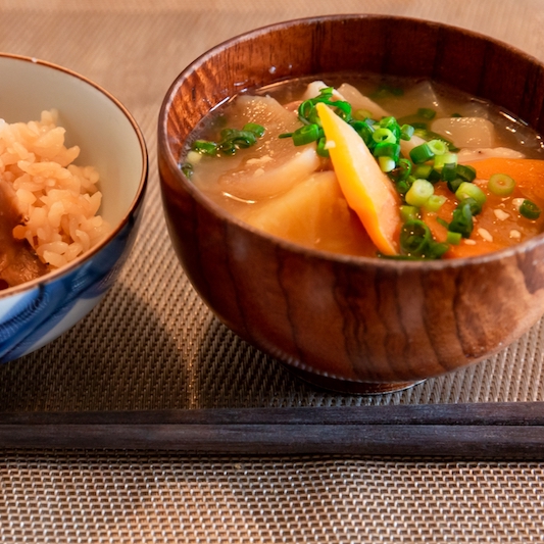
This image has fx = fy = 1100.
Camera-to-bowl base at column 353, row 385 range? Answer: 11.5 inches
